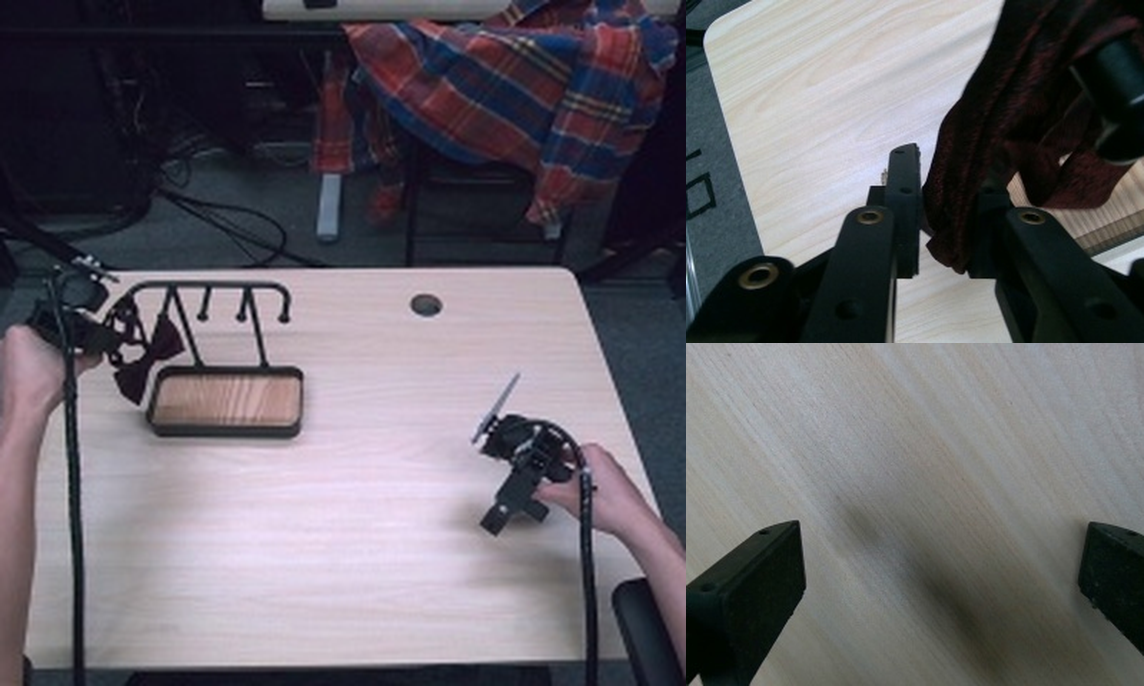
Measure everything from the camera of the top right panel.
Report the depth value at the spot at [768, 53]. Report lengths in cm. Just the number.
27.6
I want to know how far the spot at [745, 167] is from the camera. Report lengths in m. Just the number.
0.256
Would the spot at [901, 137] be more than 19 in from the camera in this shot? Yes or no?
no
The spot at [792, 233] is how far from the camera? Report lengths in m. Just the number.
0.239
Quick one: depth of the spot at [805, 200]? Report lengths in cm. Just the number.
24.3
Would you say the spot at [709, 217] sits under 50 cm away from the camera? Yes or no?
no
